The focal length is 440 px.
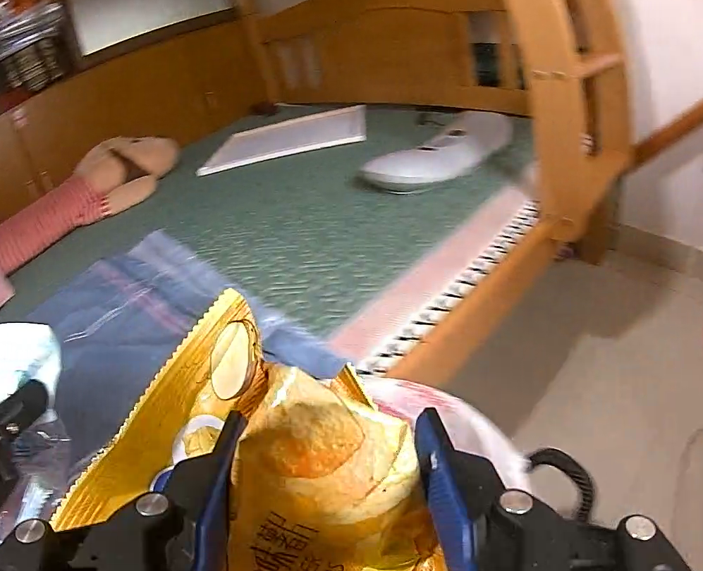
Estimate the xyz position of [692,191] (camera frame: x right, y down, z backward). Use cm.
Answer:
(91.0, -26.6, -87.8)

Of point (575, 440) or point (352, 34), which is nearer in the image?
point (575, 440)

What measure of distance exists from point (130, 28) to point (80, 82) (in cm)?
31.1

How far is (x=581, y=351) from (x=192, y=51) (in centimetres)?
176.9

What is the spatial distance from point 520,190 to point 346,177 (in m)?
0.381

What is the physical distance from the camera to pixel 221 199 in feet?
3.288

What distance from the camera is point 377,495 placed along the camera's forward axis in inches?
3.99

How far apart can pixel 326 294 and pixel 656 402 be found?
0.714 m

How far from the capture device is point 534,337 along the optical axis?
3.082 feet

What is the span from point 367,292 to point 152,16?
1.621 metres

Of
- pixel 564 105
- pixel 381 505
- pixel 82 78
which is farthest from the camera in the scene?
pixel 82 78

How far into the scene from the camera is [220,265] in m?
0.735

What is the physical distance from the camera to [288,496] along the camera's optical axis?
0.101 meters

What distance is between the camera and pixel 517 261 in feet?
2.154

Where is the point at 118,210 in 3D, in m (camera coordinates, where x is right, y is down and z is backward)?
(-0.682, -0.230, -1.139)

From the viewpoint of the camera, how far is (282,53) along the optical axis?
5.384 feet

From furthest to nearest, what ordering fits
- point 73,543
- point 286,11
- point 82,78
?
1. point 286,11
2. point 82,78
3. point 73,543

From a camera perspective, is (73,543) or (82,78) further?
(82,78)

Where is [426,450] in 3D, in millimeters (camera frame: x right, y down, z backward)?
(19, 41, -104)

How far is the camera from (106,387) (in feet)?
1.703

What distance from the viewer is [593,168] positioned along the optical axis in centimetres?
81.1

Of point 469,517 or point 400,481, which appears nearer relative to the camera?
point 469,517

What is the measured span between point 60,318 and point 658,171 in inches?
57.29
